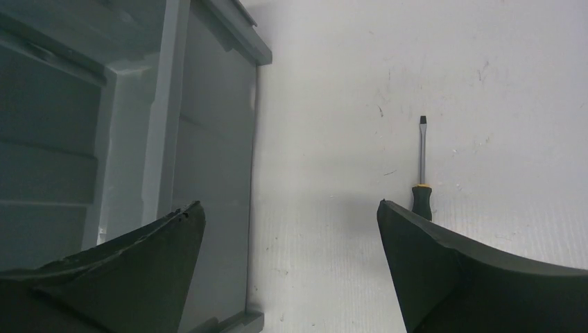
distance from camera to the spot at pixel (73,71) in inches?
Answer: 16.6
Is a screwdriver in the frame?
Answer: yes
At what distance from the camera does the spot at pixel (79,152) appear in inches?
Answer: 16.6
